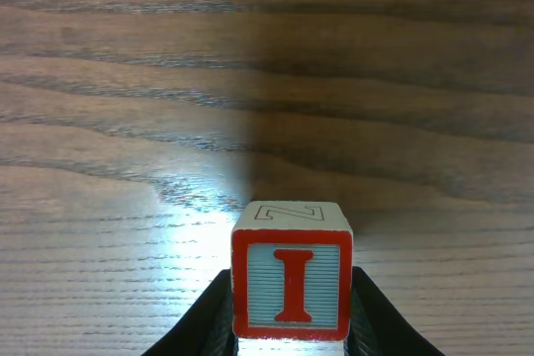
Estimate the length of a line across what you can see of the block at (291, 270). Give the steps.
True size ≈ 2.9 cm
Opposite edges: (232, 269), (350, 272)
Apparent size = √((350 - 232)² + (272 - 269)²) = 118 px
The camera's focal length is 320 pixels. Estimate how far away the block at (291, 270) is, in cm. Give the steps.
Depth = focal length · true size / apparent size = 320 · 2.9 / 118 = 7.9 cm
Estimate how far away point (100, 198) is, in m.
0.109
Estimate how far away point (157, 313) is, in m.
0.122
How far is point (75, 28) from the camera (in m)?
0.094
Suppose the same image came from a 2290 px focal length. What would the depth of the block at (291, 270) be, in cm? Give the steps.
Depth = focal length · true size / apparent size = 2290 · 2.9 / 118 = 56.3 cm
